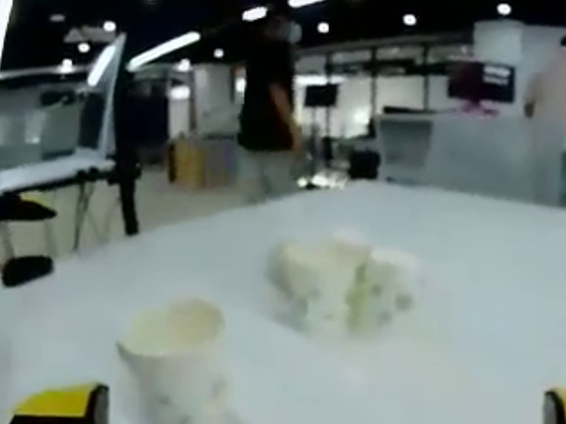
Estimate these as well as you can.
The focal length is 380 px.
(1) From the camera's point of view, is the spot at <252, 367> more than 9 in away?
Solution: Yes.
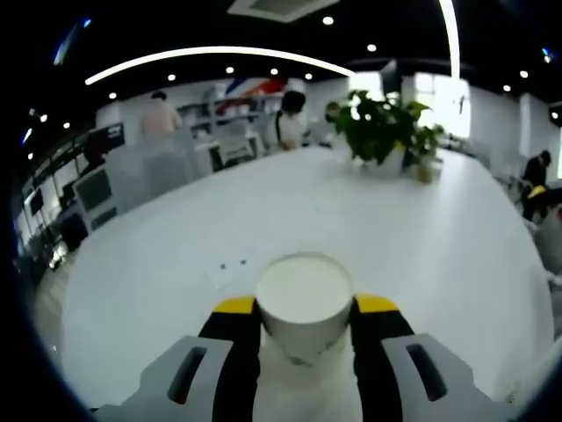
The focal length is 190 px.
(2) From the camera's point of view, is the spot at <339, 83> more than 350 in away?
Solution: No.
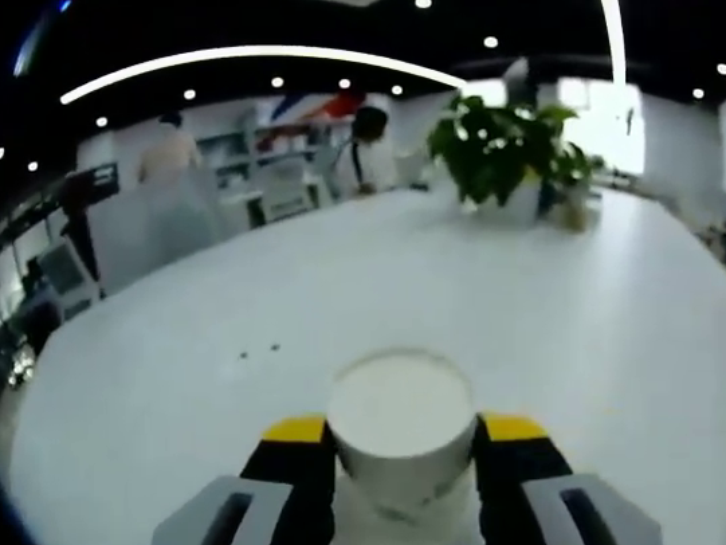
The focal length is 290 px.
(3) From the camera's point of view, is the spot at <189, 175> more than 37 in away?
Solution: No.
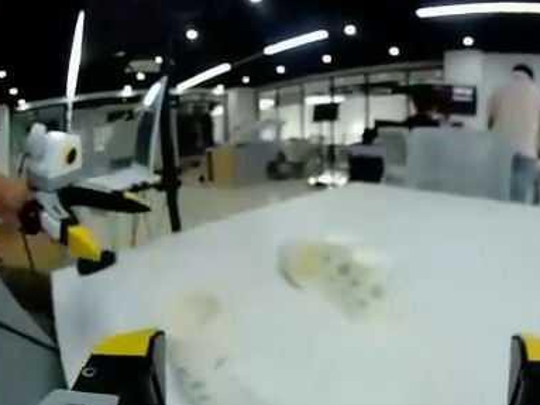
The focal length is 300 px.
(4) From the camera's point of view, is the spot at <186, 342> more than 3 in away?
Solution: Yes.
